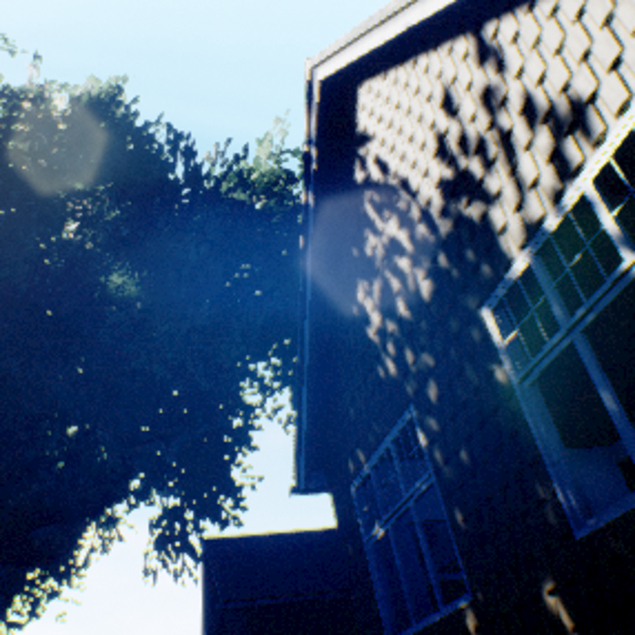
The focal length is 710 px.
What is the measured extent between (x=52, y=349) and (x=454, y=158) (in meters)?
20.1

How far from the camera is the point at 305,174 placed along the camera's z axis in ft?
35.6

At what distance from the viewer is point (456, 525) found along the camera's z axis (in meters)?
8.29

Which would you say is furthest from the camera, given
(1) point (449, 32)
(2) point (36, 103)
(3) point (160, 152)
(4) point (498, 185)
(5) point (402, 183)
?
(3) point (160, 152)

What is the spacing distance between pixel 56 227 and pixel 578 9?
22449 mm

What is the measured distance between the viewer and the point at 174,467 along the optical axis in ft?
116

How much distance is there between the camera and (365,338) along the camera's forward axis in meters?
10.4

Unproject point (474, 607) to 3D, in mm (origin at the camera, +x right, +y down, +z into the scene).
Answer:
(1455, 2780, 8098)

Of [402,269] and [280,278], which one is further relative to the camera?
[280,278]

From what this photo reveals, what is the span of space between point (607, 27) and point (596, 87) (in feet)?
1.41

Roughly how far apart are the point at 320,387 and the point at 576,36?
300 inches

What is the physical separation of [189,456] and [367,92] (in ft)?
86.2

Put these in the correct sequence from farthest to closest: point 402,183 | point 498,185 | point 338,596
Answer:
point 338,596 > point 402,183 > point 498,185

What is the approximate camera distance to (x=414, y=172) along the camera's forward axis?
331 inches

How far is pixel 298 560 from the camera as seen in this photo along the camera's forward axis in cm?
2287

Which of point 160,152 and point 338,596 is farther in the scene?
point 160,152

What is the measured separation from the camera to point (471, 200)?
726 centimetres

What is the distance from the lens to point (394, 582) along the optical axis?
1190cm

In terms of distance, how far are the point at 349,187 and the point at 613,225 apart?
5410 millimetres

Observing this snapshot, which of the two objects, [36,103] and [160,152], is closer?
[36,103]

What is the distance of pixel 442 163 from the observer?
773 cm

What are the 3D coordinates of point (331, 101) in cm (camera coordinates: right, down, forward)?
(22, -330, 1058)

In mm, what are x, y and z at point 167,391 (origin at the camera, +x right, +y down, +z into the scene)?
(-6494, 3062, 30705)
